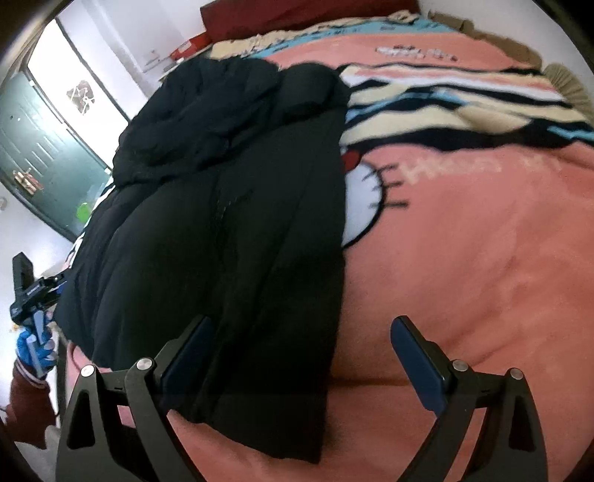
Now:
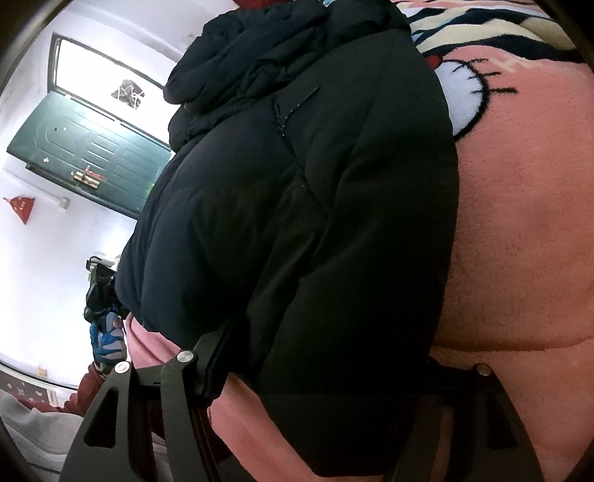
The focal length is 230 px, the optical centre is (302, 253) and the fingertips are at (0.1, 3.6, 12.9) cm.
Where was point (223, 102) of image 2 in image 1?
[170, 161]
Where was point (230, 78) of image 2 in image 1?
[180, 142]
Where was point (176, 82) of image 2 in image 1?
[133, 135]
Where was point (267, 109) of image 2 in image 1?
[209, 190]
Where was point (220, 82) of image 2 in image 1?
[170, 145]
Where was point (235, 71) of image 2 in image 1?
[185, 137]
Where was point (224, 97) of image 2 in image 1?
[171, 157]
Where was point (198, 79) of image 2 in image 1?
[152, 137]
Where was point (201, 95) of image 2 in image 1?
[152, 153]
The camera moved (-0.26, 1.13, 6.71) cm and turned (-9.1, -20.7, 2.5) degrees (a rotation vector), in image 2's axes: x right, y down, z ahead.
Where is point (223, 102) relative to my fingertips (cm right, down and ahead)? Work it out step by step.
Match in image 1: (170, 161)
Lens distortion: too large to triangulate
Depth by eye ≈ 18.2 cm
Right of the camera ≈ -7.8 cm
Down from the camera ≈ -15.1 cm
From the fingertips = (right, down, depth) - fingertips = (-7.8, -15.1, 18.2) - (0.1, 3.6, 12.9) = (-7.9, -18.7, 5.3) cm
Would closing now pinch that exact spot? no
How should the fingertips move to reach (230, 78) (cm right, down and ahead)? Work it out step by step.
Match in image 1: (180, 142)
Lens distortion: too large to triangulate
Depth by eye ≈ 16.1 cm
Right of the camera ≈ -6.8 cm
Down from the camera ≈ -16.5 cm
From the fingertips = (right, down, depth) - fingertips = (-6.8, -16.5, 16.1) - (0.1, 3.6, 12.9) = (-6.9, -20.1, 3.2) cm
Would closing now pinch that exact spot? no
